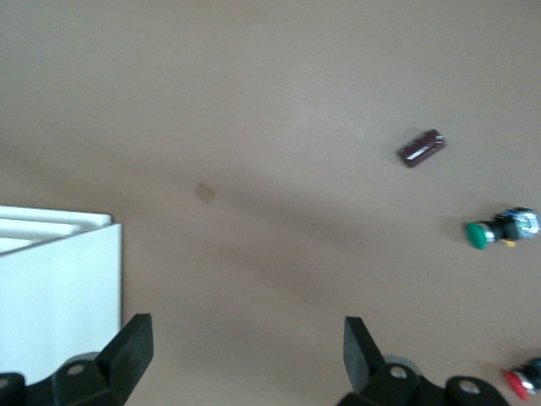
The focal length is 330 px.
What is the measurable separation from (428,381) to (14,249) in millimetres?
415

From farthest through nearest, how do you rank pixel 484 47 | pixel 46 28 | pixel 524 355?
pixel 46 28, pixel 524 355, pixel 484 47

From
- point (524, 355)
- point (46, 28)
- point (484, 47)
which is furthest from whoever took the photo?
point (46, 28)

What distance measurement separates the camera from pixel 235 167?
0.497 metres

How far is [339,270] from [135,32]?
47.3 cm

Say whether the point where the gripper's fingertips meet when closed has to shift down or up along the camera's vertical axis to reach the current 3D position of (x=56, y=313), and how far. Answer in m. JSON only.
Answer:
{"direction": "down", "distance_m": 0.078}

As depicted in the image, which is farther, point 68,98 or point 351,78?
point 68,98

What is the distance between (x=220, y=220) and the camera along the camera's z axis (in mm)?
513

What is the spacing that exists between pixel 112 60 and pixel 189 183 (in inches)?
8.77

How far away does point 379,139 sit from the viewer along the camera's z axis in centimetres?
46.0

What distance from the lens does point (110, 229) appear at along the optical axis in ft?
1.659

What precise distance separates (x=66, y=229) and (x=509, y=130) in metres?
0.618

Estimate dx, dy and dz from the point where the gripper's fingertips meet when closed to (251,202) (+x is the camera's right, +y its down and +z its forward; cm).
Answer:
(-2.2, -6.3, 33.7)

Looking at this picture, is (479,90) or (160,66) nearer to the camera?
(479,90)

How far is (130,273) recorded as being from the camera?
550 mm

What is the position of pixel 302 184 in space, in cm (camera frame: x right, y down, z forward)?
(4.4, -2.9, 48.6)

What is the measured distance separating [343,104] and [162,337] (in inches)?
18.86

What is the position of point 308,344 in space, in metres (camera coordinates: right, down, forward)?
(0.057, 0.225, 0.522)

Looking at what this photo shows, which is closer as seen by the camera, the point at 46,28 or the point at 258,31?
the point at 258,31

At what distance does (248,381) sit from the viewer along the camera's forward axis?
0.548 meters

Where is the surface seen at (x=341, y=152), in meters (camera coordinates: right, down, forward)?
(0.098, -0.074, 0.470)

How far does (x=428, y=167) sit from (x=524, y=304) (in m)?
0.242

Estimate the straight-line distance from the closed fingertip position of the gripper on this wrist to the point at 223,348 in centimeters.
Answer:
42.8

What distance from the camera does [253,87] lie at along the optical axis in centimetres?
47.5

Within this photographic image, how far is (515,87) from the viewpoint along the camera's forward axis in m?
0.425

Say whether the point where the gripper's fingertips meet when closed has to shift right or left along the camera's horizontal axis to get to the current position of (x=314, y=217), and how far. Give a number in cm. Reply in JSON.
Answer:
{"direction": "right", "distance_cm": 7.4}

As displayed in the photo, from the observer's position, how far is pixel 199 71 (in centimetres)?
48.3
